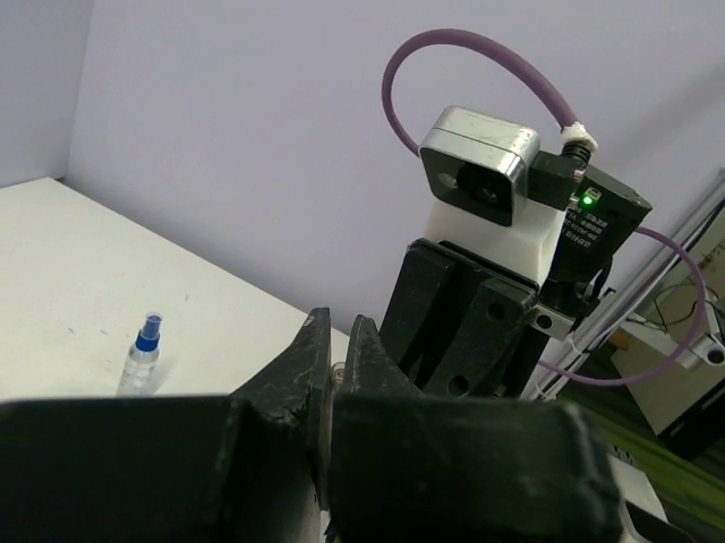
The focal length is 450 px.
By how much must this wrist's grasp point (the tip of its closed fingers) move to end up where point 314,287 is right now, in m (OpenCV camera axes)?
(-0.086, 0.007, 0.705)

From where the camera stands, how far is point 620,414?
8.820 feet

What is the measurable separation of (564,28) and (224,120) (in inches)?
21.28

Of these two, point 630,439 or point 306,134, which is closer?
point 306,134

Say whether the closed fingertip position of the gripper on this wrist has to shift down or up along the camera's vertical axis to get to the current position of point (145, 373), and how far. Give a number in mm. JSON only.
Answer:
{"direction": "down", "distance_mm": 93}

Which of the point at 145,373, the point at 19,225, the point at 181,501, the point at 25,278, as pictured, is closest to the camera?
the point at 181,501

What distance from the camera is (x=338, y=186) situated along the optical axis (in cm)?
76.6

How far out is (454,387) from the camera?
182mm

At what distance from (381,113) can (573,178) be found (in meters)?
0.59

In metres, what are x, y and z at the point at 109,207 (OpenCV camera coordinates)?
(-0.498, -0.134, 0.867)

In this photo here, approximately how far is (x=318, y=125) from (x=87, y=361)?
480mm

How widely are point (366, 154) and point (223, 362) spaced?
1.304ft

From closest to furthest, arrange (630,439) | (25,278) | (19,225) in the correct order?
(25,278) < (19,225) < (630,439)

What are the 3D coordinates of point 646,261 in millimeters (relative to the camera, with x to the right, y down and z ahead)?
(458, -22, 711)

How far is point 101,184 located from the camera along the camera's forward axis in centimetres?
85.0

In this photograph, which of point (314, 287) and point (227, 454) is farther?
point (314, 287)

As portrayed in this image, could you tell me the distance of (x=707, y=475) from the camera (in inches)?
99.72

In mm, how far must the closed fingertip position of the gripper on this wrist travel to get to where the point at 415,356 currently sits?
61

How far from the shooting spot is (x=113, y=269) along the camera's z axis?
2.271 feet

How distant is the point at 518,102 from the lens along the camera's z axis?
2.157 feet

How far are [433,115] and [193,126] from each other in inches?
16.25

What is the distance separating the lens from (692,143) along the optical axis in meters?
0.64

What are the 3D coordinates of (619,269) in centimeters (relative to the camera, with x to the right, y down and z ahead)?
(42.1, -0.9, 72.5)

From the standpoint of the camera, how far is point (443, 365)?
0.18m

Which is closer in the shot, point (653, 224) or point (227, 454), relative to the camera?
point (227, 454)

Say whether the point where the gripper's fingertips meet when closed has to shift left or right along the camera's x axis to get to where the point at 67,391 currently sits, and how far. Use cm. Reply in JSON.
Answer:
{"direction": "left", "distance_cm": 32.5}

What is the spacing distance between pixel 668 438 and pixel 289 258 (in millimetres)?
2839
